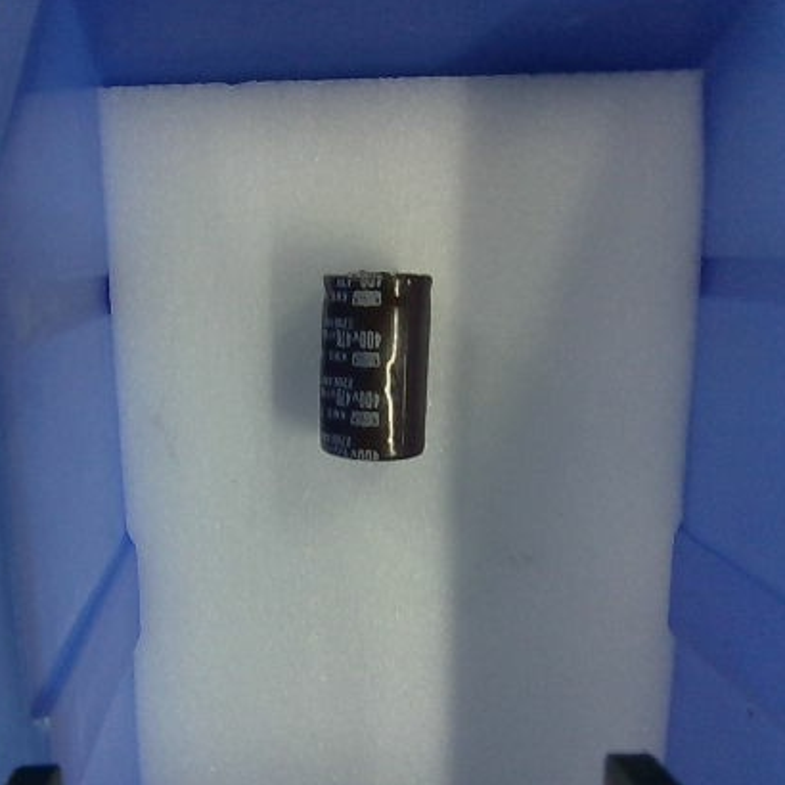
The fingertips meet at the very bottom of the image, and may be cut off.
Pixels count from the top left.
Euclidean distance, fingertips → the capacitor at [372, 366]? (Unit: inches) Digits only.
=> 4.5
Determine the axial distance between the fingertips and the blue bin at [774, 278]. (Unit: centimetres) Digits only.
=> 8.8
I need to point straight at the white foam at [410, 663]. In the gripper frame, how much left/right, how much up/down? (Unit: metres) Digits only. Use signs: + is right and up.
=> [0.038, -0.027]
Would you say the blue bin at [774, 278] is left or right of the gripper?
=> right
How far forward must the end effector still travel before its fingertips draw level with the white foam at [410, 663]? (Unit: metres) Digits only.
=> 0.140
